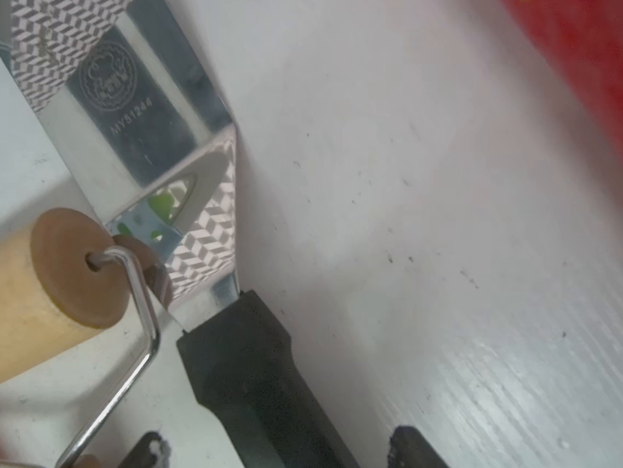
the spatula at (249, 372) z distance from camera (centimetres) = 10.0
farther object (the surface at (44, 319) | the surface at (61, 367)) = surface at (61, 367)
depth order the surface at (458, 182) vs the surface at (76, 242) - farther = surface at (458, 182)
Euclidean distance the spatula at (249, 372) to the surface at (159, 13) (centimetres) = 10.9
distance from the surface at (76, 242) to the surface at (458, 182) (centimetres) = 11.1
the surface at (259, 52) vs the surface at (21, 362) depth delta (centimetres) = 2.9
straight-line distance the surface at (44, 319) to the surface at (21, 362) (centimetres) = 2.0
